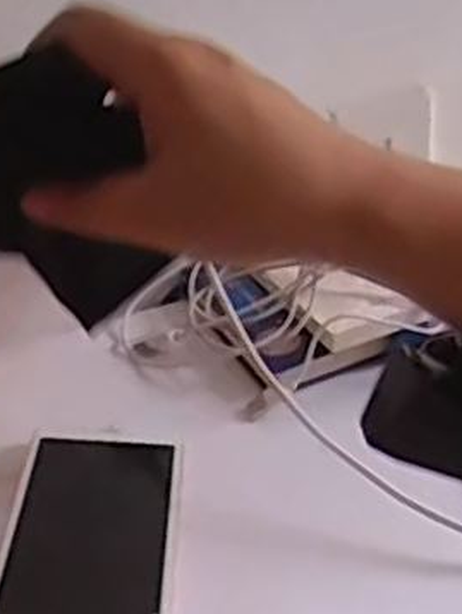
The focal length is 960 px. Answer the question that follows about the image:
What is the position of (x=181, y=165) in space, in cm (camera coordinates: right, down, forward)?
(-1.6, -4.5, 30.2)

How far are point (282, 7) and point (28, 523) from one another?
1333mm

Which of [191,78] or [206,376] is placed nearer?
[191,78]

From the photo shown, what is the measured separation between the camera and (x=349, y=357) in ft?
1.832

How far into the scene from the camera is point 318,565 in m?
0.456

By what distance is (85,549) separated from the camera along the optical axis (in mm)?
453

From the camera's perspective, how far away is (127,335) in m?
0.609

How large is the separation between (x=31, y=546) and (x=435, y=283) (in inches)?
9.61

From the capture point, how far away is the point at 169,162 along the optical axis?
304 millimetres

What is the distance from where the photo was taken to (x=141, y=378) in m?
0.592

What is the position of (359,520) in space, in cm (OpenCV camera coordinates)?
(6.3, 10.3, 47.8)

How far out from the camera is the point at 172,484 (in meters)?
0.501

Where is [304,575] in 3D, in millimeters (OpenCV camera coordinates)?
(34, 121, 452)

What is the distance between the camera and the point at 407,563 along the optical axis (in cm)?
45.4

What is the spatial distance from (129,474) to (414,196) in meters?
0.264

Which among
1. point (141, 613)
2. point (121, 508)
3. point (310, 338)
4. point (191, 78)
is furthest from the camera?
point (310, 338)

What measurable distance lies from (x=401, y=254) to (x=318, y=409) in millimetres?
286

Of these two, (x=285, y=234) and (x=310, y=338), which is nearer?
(x=285, y=234)

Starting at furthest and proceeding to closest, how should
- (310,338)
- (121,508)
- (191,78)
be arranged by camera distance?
(310,338) → (121,508) → (191,78)

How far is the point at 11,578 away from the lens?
437 mm

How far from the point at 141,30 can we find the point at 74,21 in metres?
0.023

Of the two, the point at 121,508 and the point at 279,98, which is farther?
the point at 121,508

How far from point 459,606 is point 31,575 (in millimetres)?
185
